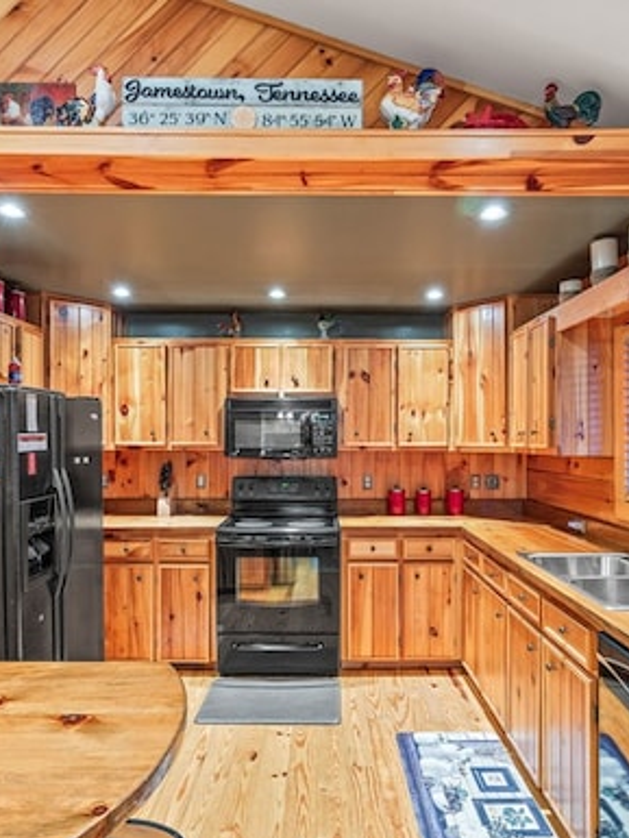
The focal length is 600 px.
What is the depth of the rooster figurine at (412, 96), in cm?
215.6
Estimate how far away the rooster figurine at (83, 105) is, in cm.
219.3
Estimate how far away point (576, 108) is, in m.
2.19
